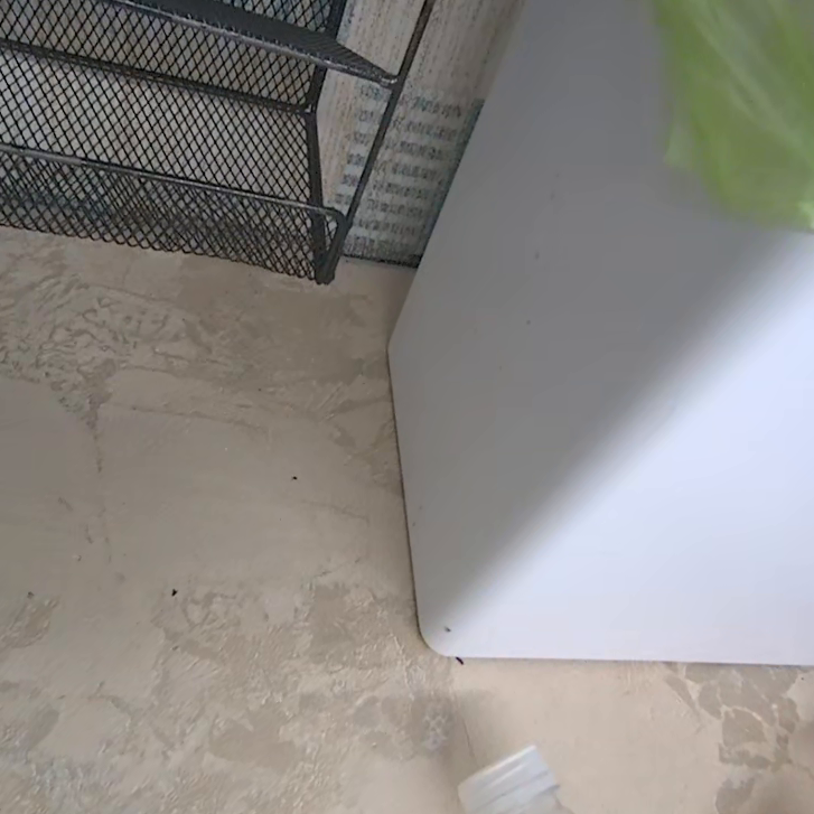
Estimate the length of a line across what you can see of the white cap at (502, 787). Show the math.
Physical size ≈ 3.9 cm
Edge pixels: (464, 807), (546, 765)
Size in the image = √((546 − 464)² + (807 − 765)²) = 92 px
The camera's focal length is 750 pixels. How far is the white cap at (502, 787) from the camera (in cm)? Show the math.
Distance = focal length × physical size / size in the image = 750 × 3.9 / 92 = 31.8 cm
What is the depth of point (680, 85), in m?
0.19
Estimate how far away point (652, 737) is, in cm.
39.4
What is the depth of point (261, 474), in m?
0.40
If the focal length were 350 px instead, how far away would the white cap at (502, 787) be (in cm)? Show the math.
Distance = focal length × physical size / size in the image = 350 × 3.9 / 92 = 14.8 cm
